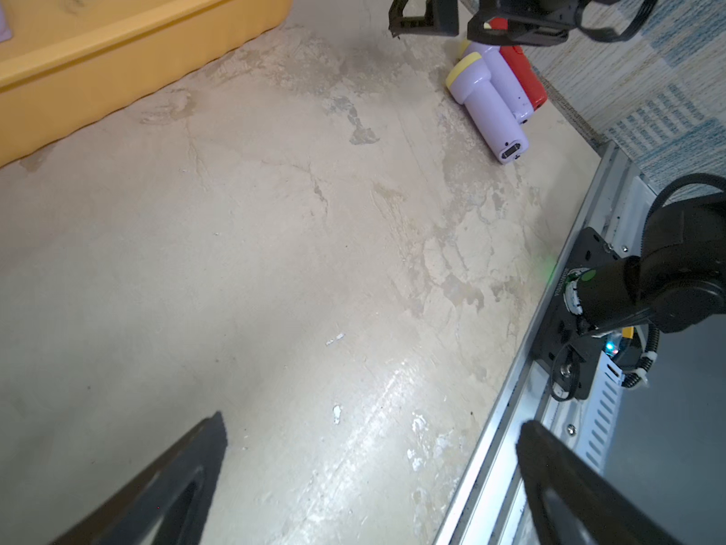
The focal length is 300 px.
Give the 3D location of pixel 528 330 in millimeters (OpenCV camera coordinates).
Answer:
(169, 55, 303)

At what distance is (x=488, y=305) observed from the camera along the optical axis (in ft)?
0.97

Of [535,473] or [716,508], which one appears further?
[716,508]

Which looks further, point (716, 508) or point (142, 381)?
point (716, 508)

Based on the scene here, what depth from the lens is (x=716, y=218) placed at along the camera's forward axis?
0.722 feet

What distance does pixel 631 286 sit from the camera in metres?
0.27

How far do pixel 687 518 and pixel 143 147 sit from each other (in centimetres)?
59.1

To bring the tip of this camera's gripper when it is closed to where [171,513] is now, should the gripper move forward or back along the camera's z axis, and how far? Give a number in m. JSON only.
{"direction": "back", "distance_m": 0.019}

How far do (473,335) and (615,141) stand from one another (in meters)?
0.44

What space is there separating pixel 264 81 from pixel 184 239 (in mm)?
159

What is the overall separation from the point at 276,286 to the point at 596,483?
20.8 centimetres

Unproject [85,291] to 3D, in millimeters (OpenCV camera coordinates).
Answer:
(-172, 11, 197)

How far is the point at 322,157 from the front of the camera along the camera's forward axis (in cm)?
28.1

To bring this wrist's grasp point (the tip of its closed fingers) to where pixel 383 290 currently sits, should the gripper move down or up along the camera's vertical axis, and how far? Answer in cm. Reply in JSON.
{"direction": "up", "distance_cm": 3.4}

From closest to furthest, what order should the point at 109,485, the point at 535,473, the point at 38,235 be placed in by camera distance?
the point at 535,473, the point at 109,485, the point at 38,235

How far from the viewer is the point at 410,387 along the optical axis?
0.25 meters

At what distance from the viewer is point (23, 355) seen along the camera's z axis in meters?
0.18

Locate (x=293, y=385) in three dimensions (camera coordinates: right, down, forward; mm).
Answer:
(-49, 75, 220)

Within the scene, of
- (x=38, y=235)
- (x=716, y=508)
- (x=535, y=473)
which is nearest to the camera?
(x=535, y=473)

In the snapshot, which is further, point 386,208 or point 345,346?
point 386,208

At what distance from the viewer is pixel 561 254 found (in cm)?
35.3

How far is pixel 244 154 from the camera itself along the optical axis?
10.07 inches

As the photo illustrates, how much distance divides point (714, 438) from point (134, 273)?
61.0 cm

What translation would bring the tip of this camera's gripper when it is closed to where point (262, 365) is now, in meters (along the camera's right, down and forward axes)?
(-0.073, 0.012, 0.121)

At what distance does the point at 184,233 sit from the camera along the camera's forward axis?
0.737 feet

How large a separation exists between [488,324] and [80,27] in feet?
1.33

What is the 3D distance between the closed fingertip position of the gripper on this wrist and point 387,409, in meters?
0.15
